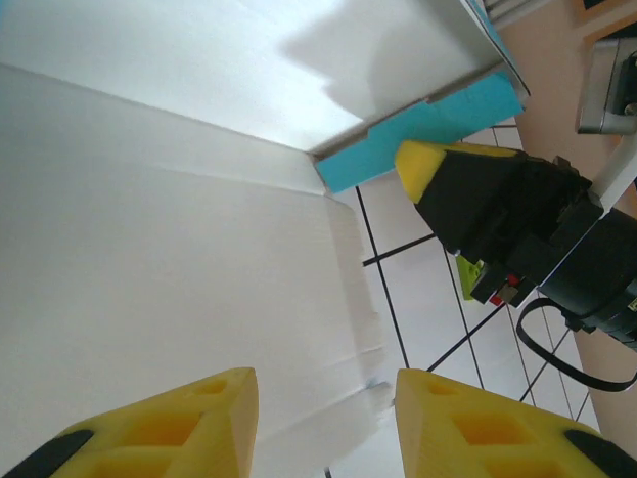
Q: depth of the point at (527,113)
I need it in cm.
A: The camera sees the point at (527,113) at a depth of 60 centimeters.
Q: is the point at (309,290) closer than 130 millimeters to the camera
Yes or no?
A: No
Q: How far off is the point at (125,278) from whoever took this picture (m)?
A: Seen from the camera, the point at (125,278) lies at a depth of 0.18 meters.
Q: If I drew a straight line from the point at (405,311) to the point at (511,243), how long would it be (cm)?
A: The direct distance between the point at (405,311) and the point at (511,243) works out to 13 centimeters.
